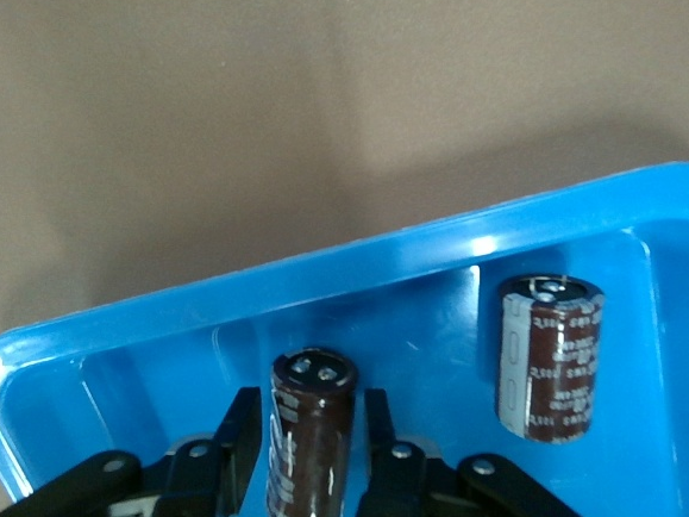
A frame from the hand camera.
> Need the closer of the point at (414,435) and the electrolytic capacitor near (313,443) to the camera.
The electrolytic capacitor near (313,443)
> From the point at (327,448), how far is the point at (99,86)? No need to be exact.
0.14m
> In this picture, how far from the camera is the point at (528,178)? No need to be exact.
0.15m
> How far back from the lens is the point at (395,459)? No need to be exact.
0.11m
